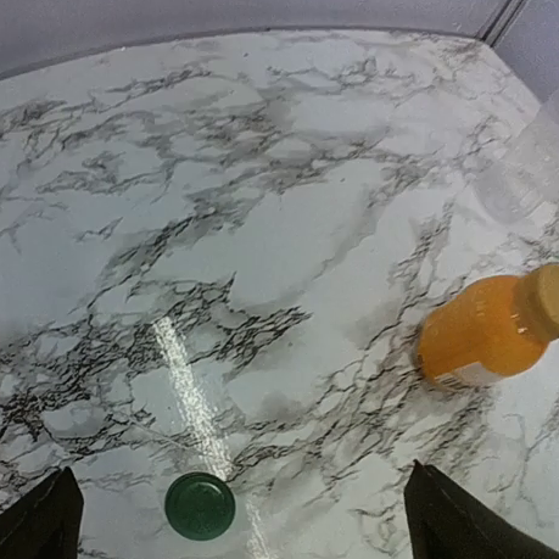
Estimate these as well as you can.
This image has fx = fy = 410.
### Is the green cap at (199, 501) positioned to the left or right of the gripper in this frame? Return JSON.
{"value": "left"}

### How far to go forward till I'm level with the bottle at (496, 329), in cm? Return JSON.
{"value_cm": 10.6}

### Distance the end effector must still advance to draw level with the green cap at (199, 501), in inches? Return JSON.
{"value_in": 2.9}

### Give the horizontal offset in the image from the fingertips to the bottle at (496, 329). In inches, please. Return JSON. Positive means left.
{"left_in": -5.5}

